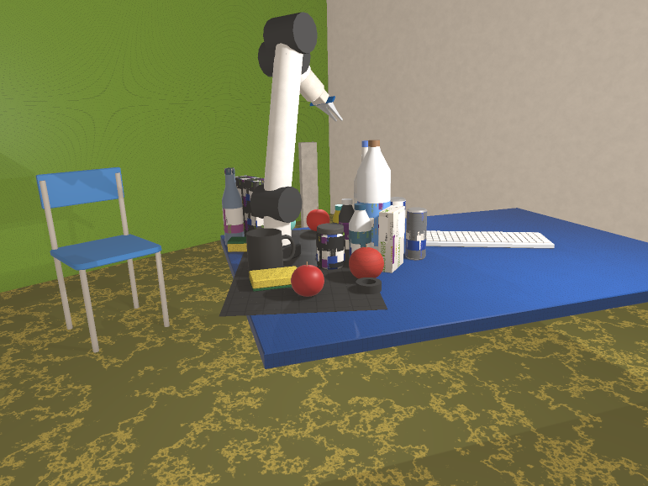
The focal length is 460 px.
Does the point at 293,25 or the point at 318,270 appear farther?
the point at 293,25

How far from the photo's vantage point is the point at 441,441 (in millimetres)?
1614

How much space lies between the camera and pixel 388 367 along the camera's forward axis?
6.837ft

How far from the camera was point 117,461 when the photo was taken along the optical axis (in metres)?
1.548

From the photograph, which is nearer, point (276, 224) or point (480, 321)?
point (480, 321)

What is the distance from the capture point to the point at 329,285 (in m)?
1.056

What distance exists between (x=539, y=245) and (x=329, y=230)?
618 mm

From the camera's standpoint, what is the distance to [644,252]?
4.088ft

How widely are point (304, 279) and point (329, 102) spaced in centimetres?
62.0

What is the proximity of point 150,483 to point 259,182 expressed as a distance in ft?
3.316

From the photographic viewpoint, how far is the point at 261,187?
4.113 ft

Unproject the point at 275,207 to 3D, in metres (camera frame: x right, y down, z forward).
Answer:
(-0.127, -0.093, 1.197)

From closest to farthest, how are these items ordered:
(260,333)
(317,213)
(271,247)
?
(260,333)
(271,247)
(317,213)

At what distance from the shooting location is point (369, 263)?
3.421ft

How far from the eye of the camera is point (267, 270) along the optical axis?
3.574ft

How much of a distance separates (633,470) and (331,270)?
1.205 meters

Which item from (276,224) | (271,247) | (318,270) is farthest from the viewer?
(276,224)

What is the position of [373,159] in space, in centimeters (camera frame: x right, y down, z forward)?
(12.6, -21.2, 117.1)

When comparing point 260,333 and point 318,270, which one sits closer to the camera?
point 260,333

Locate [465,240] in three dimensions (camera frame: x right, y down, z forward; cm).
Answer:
(41.1, -0.9, 134.2)

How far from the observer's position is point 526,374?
79.10 inches

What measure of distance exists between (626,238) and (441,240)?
56.5cm

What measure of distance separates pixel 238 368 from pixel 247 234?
3.809 feet
